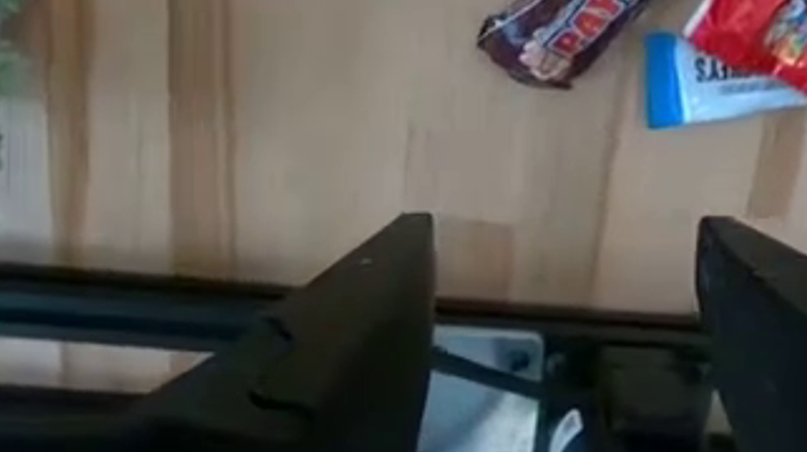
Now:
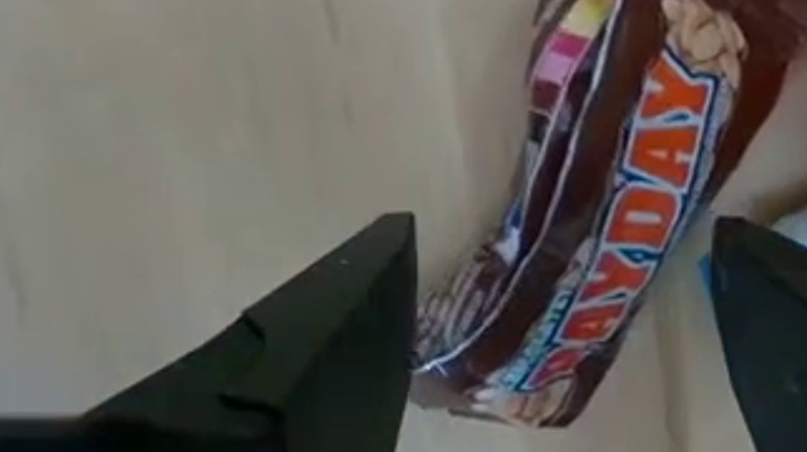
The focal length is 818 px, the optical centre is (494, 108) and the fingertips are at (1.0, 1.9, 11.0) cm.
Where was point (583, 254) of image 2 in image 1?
out of view
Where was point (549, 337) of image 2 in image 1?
[567, 19]
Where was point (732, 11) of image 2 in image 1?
out of view
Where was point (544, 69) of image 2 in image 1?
out of view
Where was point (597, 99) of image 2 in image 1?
out of view
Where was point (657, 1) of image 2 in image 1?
out of view
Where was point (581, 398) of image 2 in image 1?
[572, 69]
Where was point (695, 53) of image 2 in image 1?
out of view
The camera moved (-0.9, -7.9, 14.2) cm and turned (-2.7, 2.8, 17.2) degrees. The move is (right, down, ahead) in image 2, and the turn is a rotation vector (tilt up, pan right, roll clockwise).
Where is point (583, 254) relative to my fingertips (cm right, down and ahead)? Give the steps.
Same point in image 1: out of view, so can't triangulate
Estimated depth ~ 11.9 cm
Right of the camera = (x - centre x) * depth / focal length = (583 - 494) * 11.9 / 818 = 1.3 cm
Down from the camera = (y - centre y) * depth / focal length = (254 - 108) * 11.9 / 818 = 2.1 cm
From the fingertips = (right, down, depth) - fingertips = (1.3, 2.1, 11.9) - (1.0, 1.9, 11.0) = (0.3, 0.2, 0.9) cm
If I closed now, would that point be between the fingertips? maybe
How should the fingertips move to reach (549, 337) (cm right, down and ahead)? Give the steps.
Same point in image 1: (567, 19)
Lens distortion: small
Without the rotation = (567, 19) rotated by (2.7, -2.8, -17.2) degrees = (492, -31)
Shift in y = -31 - 337 = -368 px
Pixels from centre = -31 - 108 = -139 px
Depth = (focal length * move down - pixels from centre * move ahead) / shift = (818 * (-7.9) - (-139) * 14.2) / (-368) = (-6462.2 - (-1973.8)) / (-368) = -4488.4 / (-368) = 12.2 cm
Right of the camera = (x - centre x) * depth / focal length = (549 - 494) * 12.2 / 818 = 0.8 cm
Down from the camera = (y - centre y) * depth / focal length = (337 - 108) * 12.2 / 818 = 3.4 cm
From the fingertips = (right, down, depth) - fingertips = (0.8, 3.4, 12.2) - (1.0, 1.9, 11.0) = (-0.2, 1.5, 1.2) cm
If I closed now, would that point be between the fingertips? no
